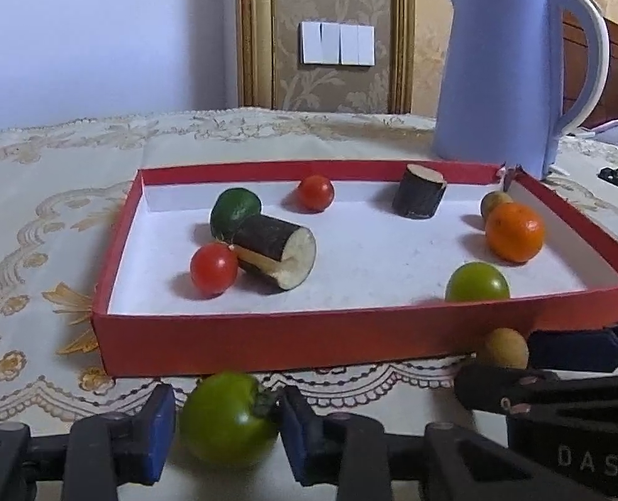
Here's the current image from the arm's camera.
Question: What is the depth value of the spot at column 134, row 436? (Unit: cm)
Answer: 9.3

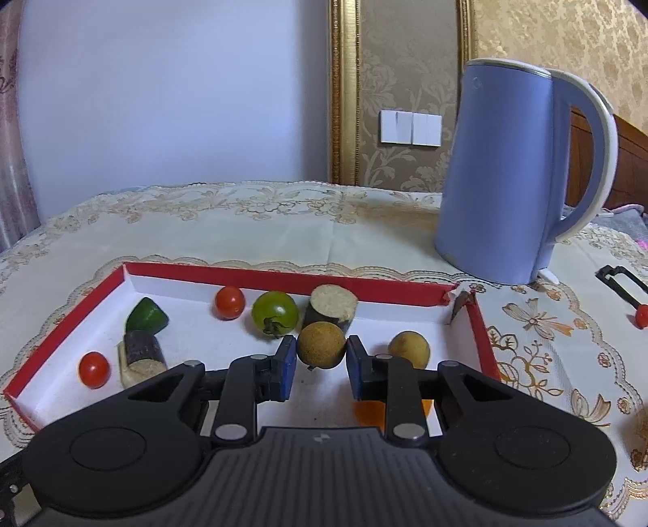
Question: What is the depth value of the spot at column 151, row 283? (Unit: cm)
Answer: 26.8

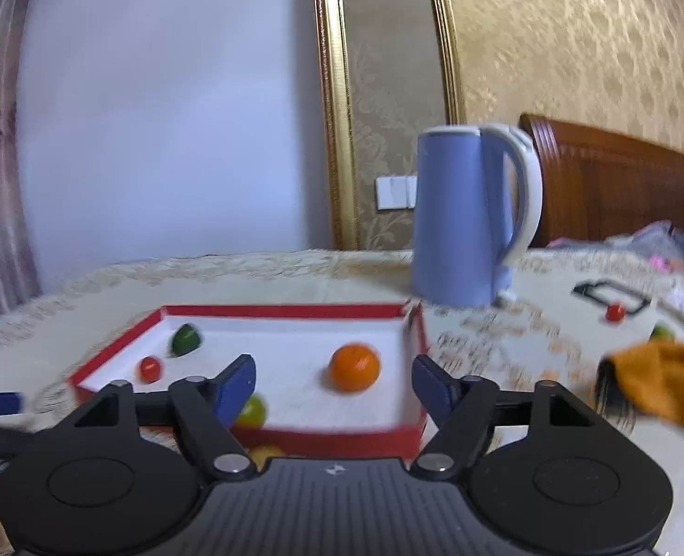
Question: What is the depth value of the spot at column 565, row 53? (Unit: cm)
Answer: 88.6

